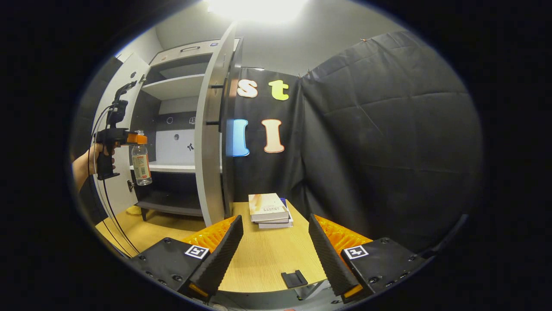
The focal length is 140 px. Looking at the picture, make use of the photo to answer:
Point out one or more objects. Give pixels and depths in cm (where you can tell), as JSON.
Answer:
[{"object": "wooden desk", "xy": [263, 255], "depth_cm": 40.5}, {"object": "bottle", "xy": [141, 162]}]

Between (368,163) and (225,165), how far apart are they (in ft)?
2.261

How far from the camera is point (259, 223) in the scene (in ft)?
1.933

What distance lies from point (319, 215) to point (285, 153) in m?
0.622

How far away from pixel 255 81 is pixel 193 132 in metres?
0.769

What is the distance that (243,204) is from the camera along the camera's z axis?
87.2cm

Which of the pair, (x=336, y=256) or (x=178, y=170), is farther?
(x=178, y=170)

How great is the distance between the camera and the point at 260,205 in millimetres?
665

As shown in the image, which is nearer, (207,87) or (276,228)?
(207,87)

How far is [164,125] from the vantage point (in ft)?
1.980

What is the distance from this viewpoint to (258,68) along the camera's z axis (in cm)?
106.5

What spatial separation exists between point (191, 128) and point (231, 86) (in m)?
0.368

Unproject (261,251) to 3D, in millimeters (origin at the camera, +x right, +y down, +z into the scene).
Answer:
(-58, 415, 429)

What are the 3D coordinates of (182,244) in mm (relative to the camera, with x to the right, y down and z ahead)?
(-67, 69, 62)

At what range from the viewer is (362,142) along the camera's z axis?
0.642m

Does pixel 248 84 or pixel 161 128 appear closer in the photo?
pixel 161 128

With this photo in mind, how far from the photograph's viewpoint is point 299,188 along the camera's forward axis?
44.91 inches

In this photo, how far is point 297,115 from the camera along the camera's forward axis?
1163 mm
